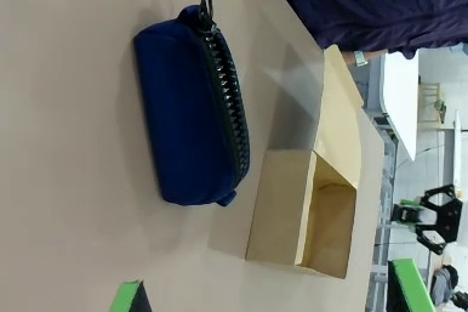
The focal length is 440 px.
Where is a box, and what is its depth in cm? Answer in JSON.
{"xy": [307, 188], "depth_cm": 66.0}
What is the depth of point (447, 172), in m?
3.70
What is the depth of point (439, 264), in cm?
251.0
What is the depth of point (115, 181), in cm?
44.7
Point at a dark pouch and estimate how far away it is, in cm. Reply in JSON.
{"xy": [189, 83], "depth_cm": 45.1}
